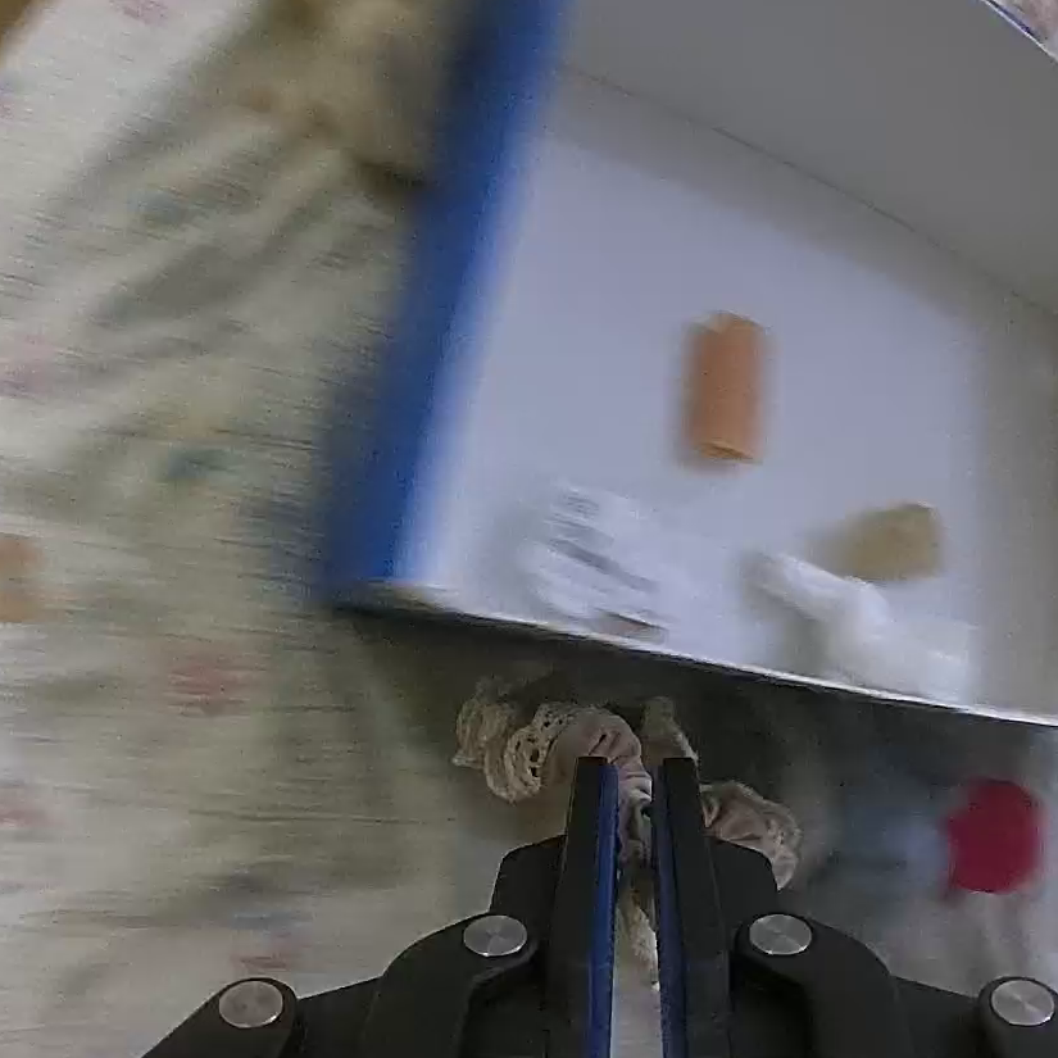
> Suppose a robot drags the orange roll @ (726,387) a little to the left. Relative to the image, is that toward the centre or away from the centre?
toward the centre
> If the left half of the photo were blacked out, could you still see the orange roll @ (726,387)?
yes
